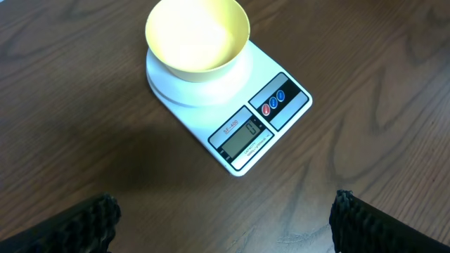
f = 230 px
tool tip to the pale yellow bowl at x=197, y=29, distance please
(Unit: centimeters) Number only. 27.0
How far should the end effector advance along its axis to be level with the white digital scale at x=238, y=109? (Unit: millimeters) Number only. 202
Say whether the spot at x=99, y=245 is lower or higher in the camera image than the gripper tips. Lower
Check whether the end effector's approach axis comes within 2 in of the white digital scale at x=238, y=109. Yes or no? Yes
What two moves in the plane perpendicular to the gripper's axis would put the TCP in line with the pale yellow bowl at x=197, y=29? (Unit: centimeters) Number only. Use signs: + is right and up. -3.9, 5.6
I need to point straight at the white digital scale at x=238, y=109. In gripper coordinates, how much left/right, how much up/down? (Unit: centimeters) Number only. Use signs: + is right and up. 1.5, -3.7
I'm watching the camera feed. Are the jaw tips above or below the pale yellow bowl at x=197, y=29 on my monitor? Below
